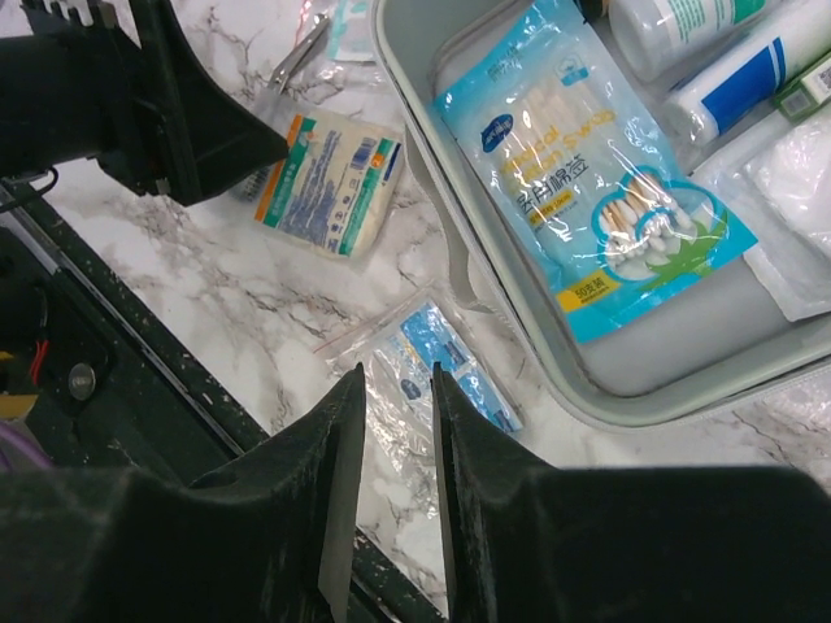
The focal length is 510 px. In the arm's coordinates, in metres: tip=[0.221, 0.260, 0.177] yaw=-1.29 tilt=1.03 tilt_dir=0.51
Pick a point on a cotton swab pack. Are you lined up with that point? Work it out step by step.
Cotton swab pack: pixel (573, 158)
Going straight down, the gripper lands at: (505, 376)
Gap right in the image ≈ 0.046 m
Gap up in the image ≈ 0.113 m
Image right, in the arm's axes = (cos(yaw), sin(yaw)) = (cos(-1.29), sin(-1.29)) = (0.277, -0.961)
Image up, in the arm's axes = (-sin(yaw), cos(yaw)) = (0.961, 0.277)
Move = gap right × image right + gap up × image up = 0.046 × (0.277, -0.961) + 0.113 × (0.961, 0.277) = (0.121, -0.013) m
Target = tip + move = (0.221, 0.260) + (0.121, -0.013) = (0.342, 0.247) m
Length of the move = √(0.121² + (-0.013)²) = 0.122 m
Lined up (within 0.02 m)? 0.122 ≥ 0.02, so no
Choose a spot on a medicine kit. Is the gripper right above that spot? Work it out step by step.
Medicine kit: pixel (710, 343)
Going straight down, the gripper lands at: (505, 376)
Gap right in the image ≈ 0.107 m
Gap up in the image ≈ 0.015 m
Image right, in the arm's axes = (cos(yaw), sin(yaw)) = (cos(-1.29), sin(-1.29)) = (0.277, -0.961)
Image up, in the arm's axes = (-sin(yaw), cos(yaw)) = (0.961, 0.277)
Move = gap right × image right + gap up × image up = 0.107 × (0.277, -0.961) + 0.015 × (0.961, 0.277) = (0.044, -0.099) m
Target = tip + move = (0.221, 0.260) + (0.044, -0.099) = (0.265, 0.161) m
Length of the move = √(0.044² + (-0.099)²) = 0.108 m
Lined up (within 0.02 m)? 0.108 ≥ 0.02, so no
